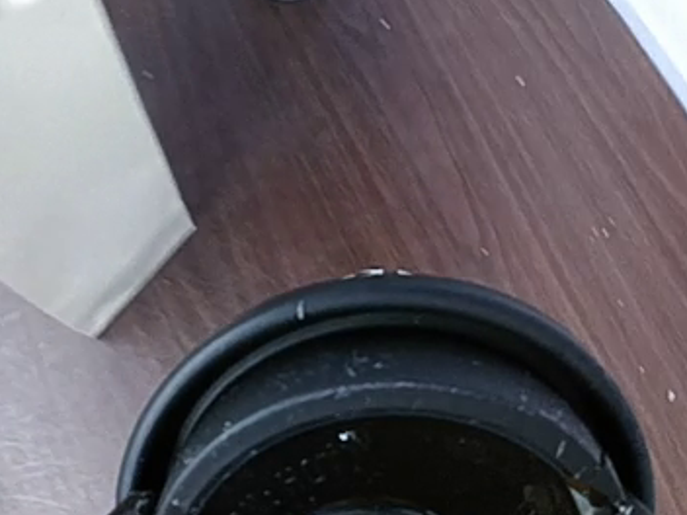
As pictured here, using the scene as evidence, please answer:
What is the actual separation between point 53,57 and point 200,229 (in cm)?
24.1

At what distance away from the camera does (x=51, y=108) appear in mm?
252

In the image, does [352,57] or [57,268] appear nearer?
[57,268]

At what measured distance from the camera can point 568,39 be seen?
0.54 m

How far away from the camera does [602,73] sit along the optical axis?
532 mm

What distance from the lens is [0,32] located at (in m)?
0.20

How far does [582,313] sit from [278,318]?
413mm

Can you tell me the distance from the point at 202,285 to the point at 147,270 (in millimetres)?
40

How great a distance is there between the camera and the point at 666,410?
0.45 meters

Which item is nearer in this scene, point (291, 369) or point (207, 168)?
point (291, 369)

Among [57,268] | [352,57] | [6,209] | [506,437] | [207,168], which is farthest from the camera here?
[352,57]

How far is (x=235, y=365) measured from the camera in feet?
0.33

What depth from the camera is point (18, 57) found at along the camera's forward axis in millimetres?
218

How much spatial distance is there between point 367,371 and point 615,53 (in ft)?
1.80

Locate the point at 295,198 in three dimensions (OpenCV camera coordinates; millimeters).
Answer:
(-35, -43, 479)

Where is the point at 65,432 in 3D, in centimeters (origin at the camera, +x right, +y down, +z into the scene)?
(-18.9, 12.3, 41.8)

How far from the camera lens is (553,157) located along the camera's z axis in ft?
1.65

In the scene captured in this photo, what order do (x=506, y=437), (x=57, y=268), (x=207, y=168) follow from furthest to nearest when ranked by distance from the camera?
(x=207, y=168) > (x=57, y=268) > (x=506, y=437)

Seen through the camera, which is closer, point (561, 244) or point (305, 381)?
point (305, 381)

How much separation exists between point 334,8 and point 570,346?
19.28 inches

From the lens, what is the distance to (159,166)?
0.36 m

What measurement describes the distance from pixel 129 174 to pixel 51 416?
19.4 cm

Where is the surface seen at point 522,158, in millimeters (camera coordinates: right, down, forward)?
(139, -76, 501)
